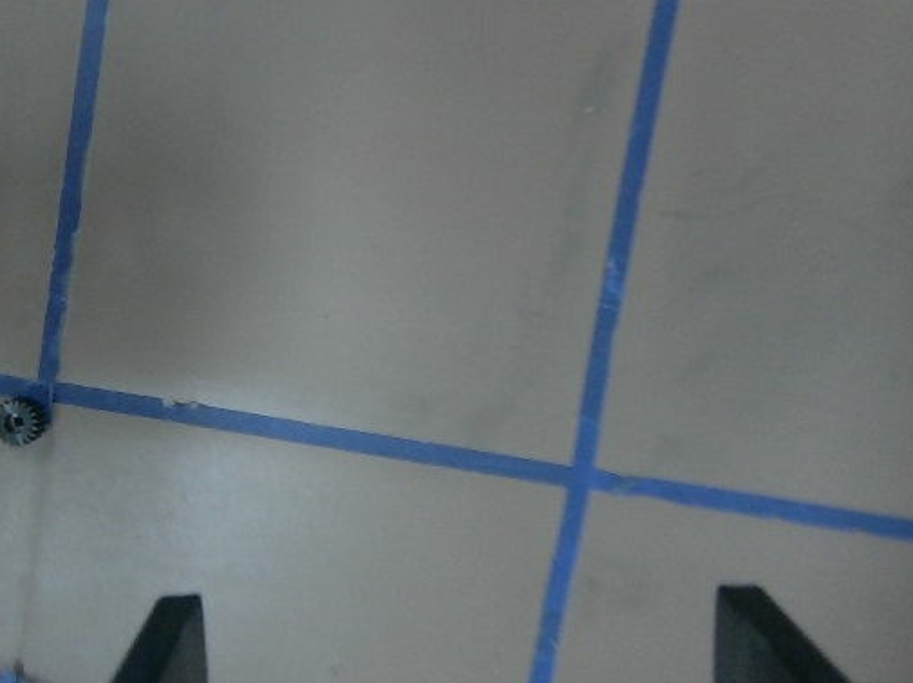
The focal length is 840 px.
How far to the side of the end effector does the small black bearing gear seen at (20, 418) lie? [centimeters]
left: 18.2 cm
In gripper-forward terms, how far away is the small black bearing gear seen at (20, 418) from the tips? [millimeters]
223 mm
